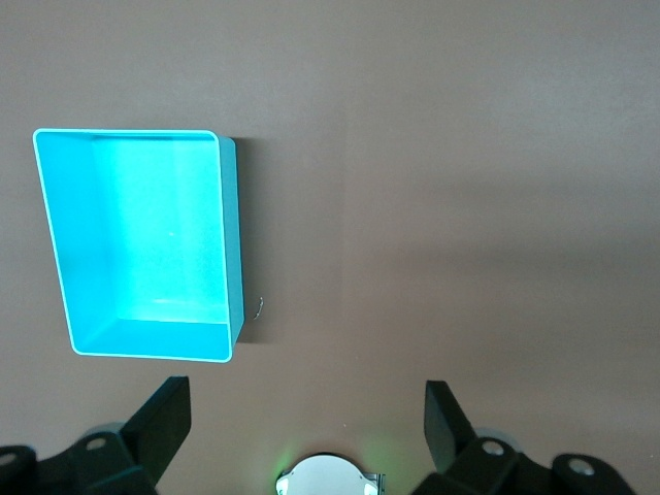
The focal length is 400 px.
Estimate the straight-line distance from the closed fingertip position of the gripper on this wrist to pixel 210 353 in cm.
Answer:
46.9

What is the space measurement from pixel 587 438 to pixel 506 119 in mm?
572

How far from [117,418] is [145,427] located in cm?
76.0

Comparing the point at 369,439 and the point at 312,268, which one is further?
the point at 369,439

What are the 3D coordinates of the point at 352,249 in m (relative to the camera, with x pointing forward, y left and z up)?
(0.624, -0.029, 0.005)

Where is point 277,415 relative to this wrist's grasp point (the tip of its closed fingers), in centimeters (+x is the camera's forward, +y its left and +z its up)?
(55.4, 8.9, -23.2)

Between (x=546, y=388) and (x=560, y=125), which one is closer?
(x=560, y=125)

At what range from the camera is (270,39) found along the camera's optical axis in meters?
0.547

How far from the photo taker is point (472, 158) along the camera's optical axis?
0.577 m

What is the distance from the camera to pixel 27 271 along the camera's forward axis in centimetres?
66.3

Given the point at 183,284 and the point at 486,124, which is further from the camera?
the point at 183,284

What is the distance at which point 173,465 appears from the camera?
0.763 metres

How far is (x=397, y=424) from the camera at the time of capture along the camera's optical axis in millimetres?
710

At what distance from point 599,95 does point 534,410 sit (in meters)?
0.512

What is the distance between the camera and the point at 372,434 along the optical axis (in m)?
0.720

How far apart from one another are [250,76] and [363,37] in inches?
6.54

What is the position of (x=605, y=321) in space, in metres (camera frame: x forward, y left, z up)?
(0.635, -0.437, -0.111)

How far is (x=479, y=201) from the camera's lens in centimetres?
59.3

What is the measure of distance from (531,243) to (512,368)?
21.7cm

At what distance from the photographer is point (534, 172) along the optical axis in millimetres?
578

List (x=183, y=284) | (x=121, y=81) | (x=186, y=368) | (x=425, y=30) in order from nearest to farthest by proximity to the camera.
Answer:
(x=425, y=30), (x=121, y=81), (x=183, y=284), (x=186, y=368)

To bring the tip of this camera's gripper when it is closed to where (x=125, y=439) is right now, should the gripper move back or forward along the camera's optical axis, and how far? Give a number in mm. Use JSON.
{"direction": "back", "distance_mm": 52}

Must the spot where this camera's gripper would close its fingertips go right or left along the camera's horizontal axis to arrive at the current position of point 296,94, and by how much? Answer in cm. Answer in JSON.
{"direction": "left", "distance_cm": 4.2}

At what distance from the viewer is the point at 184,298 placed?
66.4 centimetres

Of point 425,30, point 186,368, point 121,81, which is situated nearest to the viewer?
point 425,30

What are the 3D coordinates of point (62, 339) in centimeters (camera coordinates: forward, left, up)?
(69.7, 47.7, -15.5)

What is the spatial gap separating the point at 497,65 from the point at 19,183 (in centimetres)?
73.6
